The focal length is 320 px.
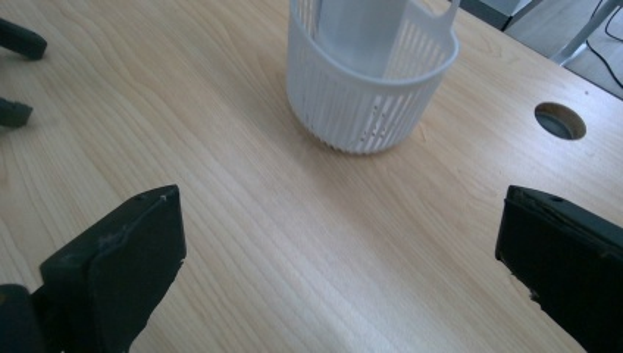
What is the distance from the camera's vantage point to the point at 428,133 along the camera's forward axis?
11.48 inches

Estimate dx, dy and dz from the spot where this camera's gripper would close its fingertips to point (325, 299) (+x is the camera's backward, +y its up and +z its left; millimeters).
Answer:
(-98, -75, -1)

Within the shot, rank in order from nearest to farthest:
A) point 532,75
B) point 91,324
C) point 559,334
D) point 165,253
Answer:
point 91,324, point 165,253, point 559,334, point 532,75

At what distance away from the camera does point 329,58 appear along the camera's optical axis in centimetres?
19.2

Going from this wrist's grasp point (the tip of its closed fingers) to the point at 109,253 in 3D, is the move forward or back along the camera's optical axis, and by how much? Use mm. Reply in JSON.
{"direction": "back", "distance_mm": 54}

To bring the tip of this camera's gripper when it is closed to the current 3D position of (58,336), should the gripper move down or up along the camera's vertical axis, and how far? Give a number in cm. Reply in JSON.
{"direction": "down", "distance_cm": 2.0}

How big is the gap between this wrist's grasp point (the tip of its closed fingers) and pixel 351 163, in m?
0.158

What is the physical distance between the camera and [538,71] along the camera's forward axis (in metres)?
0.351

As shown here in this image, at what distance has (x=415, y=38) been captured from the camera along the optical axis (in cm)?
23.9

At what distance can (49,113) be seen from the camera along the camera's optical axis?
10.69 inches

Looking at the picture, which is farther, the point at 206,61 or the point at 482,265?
the point at 206,61

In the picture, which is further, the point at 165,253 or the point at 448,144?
the point at 448,144

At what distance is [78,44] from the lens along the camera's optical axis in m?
0.318

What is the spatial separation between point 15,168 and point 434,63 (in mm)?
324

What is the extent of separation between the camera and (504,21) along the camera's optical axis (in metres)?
1.382

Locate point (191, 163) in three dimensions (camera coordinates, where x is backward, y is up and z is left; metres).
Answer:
(-0.256, 0.010, 0.096)

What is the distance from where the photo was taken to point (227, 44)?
1.093 feet

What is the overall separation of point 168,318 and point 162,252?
15.1 cm

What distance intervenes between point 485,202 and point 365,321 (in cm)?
14.0

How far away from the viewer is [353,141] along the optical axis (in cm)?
25.0

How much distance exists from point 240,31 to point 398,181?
235 mm

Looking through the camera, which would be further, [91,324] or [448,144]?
[448,144]

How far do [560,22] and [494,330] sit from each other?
6.013 feet

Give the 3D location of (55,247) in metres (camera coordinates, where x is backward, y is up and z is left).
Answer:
(-0.214, -0.049, 0.173)

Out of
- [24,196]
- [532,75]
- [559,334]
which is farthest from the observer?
[532,75]

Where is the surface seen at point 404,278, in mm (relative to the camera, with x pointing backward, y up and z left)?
(-222, -71, -65)

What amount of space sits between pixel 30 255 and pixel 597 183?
44.5 centimetres
